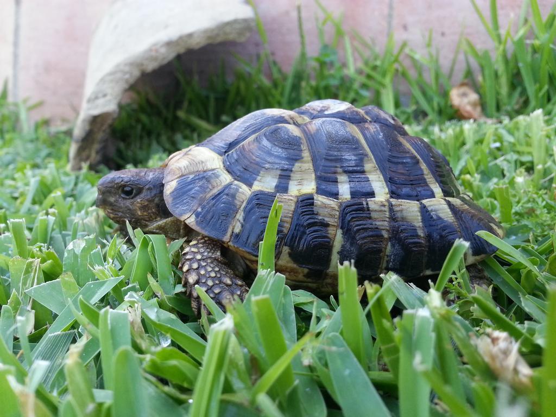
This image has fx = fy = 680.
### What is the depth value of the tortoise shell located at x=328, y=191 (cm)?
about 26.7 cm

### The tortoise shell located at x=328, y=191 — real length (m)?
about 0.135 m

